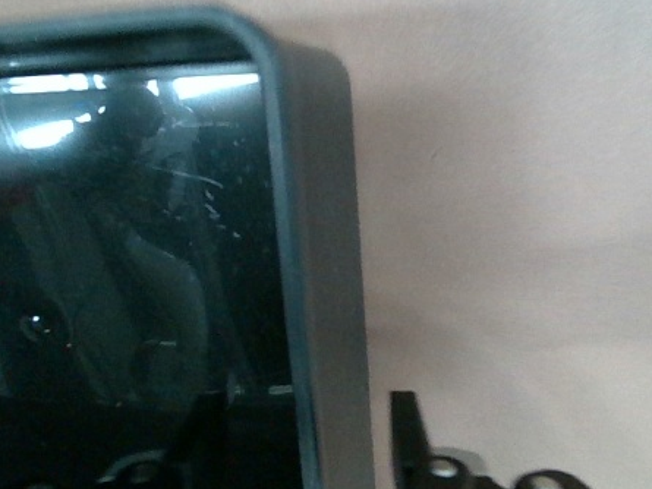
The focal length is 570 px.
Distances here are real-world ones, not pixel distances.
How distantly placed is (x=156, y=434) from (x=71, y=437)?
44 millimetres

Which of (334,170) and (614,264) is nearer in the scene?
(334,170)

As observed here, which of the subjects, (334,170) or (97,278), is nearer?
(334,170)

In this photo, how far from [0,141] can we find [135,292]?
0.080 m

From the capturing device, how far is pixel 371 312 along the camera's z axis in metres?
0.212

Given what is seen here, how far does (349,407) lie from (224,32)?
11.0 centimetres

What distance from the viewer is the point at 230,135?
0.660 feet

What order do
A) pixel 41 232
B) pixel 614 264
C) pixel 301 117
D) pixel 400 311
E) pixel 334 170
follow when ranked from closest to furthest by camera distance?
pixel 301 117 < pixel 334 170 < pixel 614 264 < pixel 400 311 < pixel 41 232

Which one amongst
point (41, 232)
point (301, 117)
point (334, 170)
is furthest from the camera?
point (41, 232)

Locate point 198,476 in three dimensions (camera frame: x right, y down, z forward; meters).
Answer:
(-0.029, 0.053, 0.134)

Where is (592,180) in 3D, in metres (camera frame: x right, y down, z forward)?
(0.086, -0.021, 0.179)

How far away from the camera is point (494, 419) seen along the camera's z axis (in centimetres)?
21.7

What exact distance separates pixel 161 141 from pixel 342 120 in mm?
78

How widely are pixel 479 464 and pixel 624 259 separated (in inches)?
3.82

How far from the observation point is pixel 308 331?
11.1 centimetres

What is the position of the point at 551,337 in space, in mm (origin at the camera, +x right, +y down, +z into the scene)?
(80, 33, 201)

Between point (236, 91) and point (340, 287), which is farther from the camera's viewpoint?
point (236, 91)

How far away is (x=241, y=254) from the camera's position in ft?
0.709

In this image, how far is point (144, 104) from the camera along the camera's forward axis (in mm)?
206

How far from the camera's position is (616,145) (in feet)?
0.571

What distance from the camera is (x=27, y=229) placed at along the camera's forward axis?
0.238 m

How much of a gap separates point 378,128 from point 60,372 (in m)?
0.181

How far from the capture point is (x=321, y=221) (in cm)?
12.7
